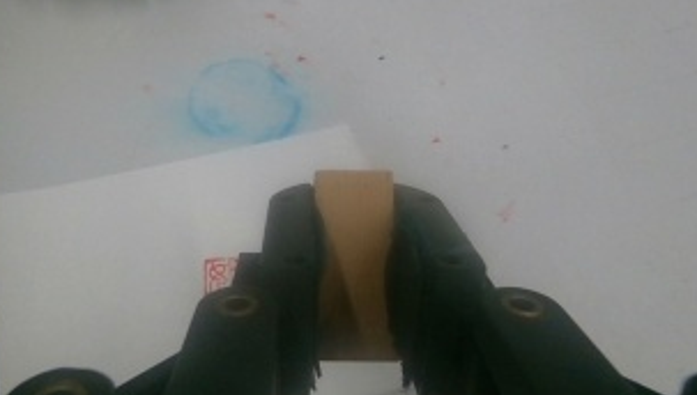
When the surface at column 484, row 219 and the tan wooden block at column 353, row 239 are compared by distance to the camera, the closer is the tan wooden block at column 353, row 239.
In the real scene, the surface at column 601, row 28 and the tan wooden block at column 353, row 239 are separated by 251 mm, point to point.
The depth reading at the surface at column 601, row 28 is 284 mm.
